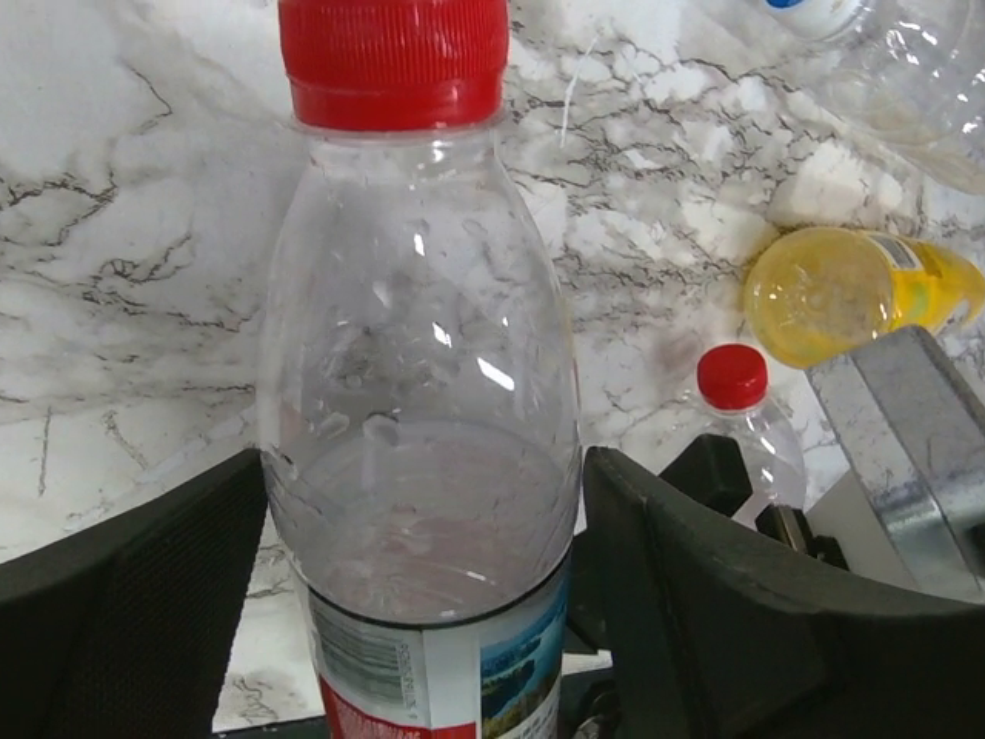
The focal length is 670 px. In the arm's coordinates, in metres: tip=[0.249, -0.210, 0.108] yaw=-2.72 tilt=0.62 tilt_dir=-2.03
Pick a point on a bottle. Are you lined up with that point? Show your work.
Bottle: pixel (416, 388)
Going straight down, the gripper lands at: (287, 305)
Gap right in the picture ≈ -0.012 m (as if seen from straight overhead; perspective puts the point's pixel right of the landing spot)
Gap up in the picture ≈ 0.032 m (as if seen from straight overhead; perspective puts the point's pixel below the landing spot)
Picture right, in the arm's axes = (cos(yaw), sin(yaw)) = (cos(-2.72), sin(-2.72)) = (-0.912, -0.409)
Picture up, in the arm's axes = (-sin(yaw), cos(yaw)) = (0.409, -0.912)
Move = gap right × picture right + gap up × picture up = -0.012 × (-0.912, -0.409) + 0.032 × (0.409, -0.912) = (0.024, -0.024) m
Goal = tip + move = (0.249, -0.210) + (0.024, -0.024) = (0.273, -0.234) m
Distance to move = √(0.024² + (-0.024)²) = 0.034 m
Lined up (within 0.02 m)? 0.034 ≥ 0.02, so no
